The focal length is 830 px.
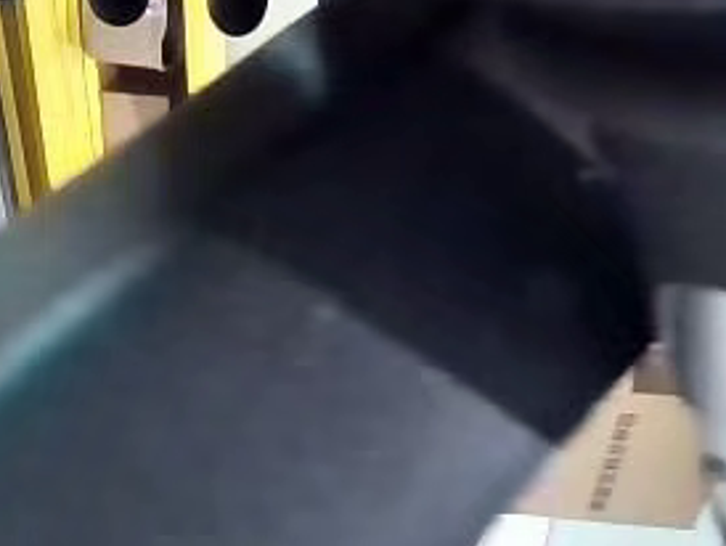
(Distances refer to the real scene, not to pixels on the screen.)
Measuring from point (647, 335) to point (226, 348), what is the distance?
48 mm

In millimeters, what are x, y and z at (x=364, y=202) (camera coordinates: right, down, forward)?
(0, -8, 88)

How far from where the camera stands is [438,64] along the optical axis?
93 millimetres

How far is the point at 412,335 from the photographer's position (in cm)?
8.9

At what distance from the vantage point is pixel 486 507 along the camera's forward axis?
9.3cm

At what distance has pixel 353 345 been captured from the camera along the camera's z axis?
8.7 cm

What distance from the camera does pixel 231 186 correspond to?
0.085 meters

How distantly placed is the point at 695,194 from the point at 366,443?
39 millimetres

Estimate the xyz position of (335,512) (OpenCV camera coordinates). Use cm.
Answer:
(-0.3, 2.4, 8.7)

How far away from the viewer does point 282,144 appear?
0.088m

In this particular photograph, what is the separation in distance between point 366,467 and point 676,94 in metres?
0.046

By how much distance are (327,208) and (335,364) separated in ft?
0.053

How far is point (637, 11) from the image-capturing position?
0.071m

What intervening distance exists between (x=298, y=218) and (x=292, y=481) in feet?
0.086

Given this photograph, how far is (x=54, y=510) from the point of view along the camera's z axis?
0.248 ft

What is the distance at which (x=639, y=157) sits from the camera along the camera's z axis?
81 mm

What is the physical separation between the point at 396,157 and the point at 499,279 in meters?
0.017

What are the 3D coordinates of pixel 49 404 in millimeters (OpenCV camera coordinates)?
(-30, 12, 76)
